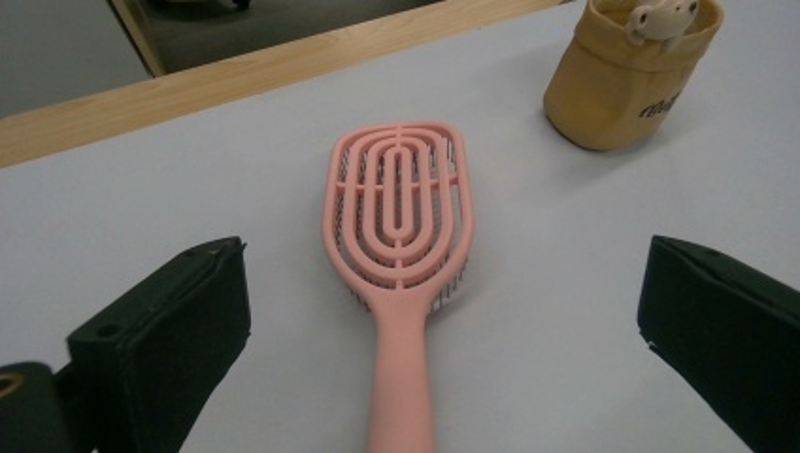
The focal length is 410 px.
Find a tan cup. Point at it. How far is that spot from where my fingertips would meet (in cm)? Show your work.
Where the fingertips would meet: pixel (435, 253), depth: about 11.4 cm
Tan cup: pixel (617, 82), depth: about 23.6 cm
Forward = object depth - fingertip depth = 23.6 - 11.4 = 12.2 cm
Right of the fingertips: about 11.6 cm
Down from the fingertips: about -9.1 cm
Straight-line distance = sqrt(forward^2 + right^2 + down^2) = sqrt(12.2^2 + 11.6^2 + (-9.1)^2) = 19.1 cm
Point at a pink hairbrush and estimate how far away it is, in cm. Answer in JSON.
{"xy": [399, 221], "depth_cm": 20.1}
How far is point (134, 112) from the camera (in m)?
0.331
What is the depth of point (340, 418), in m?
0.176
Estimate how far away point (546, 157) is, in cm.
27.1
